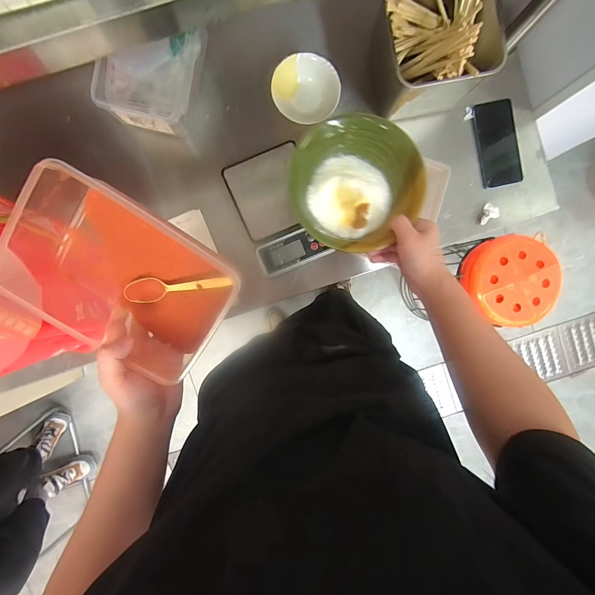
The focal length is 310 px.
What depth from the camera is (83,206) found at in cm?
36.1

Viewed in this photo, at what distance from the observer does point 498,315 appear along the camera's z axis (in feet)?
3.153

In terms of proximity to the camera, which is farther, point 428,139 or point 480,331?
point 428,139

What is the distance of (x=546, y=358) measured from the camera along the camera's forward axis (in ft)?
5.037

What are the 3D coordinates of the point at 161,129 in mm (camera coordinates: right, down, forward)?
(-247, -306, 560)

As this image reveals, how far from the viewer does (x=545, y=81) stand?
1.924 feet

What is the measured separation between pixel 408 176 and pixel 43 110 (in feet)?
2.255

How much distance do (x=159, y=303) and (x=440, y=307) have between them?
1.198 ft

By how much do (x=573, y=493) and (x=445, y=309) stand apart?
216 millimetres

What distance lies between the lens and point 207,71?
0.599 metres

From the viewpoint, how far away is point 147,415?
13.28 inches

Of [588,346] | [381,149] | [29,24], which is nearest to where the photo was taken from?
[29,24]

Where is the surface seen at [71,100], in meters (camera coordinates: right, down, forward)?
(-0.417, -0.363, 0.566)

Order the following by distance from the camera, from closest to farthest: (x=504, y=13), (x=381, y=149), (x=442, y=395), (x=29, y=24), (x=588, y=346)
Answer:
(x=29, y=24) < (x=381, y=149) < (x=442, y=395) < (x=504, y=13) < (x=588, y=346)

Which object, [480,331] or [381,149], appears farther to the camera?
[381,149]

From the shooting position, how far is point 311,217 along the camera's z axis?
0.471 m

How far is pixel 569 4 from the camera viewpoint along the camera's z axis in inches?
20.53

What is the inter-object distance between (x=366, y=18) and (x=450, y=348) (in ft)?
1.956

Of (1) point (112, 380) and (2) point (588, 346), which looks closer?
(1) point (112, 380)

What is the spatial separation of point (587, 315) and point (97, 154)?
6.852 ft

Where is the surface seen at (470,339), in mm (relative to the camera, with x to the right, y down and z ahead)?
(216, 53, 384)

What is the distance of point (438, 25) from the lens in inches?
21.18

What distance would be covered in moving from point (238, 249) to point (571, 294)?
173.7 cm
